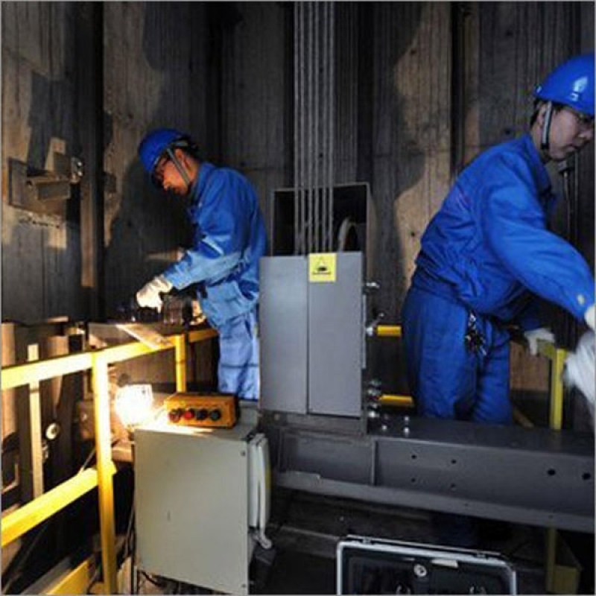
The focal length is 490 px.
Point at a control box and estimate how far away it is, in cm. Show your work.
Position in the image: (202, 410)
Endpoints: (164, 407), (237, 411)
Span in pixels = sqrt((237 - 164)**2 + (411 - 407)**2) = 73 px
True span ~ 22.7 cm
Distance = focal length * true span / span in pixels = 490 * 22.7 / 73 = 152.4 cm
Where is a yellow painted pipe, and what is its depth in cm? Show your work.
Position in the image: (180, 362)
Endpoints: (179, 335), (181, 390)
Span in pixels = sqrt((181 - 179)**2 + (390 - 335)**2) = 55 px
True span ~ 22.2 cm
Distance = focal length * true span / span in pixels = 490 * 22.2 / 55 = 197.8 cm
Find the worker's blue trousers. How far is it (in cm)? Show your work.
Position in the image: (455, 378)
Endpoints: (444, 298), (471, 546)
Span in pixels = sqrt((471 - 444)**2 + (546 - 298)**2) = 249 px
True span ~ 92.1 cm
Distance = focal length * true span / span in pixels = 490 * 92.1 / 249 = 181.2 cm
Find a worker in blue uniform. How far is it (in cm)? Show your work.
Position in the image: (212, 251)
Endpoints: (181, 132), (250, 398)
Span in pixels = sqrt((250 - 181)**2 + (398 - 132)**2) = 275 px
True span ~ 124.5 cm
Distance = focal length * true span / span in pixels = 490 * 124.5 / 275 = 221.8 cm
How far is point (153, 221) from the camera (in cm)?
269.5
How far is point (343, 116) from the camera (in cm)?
291.4
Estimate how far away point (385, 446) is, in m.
1.441
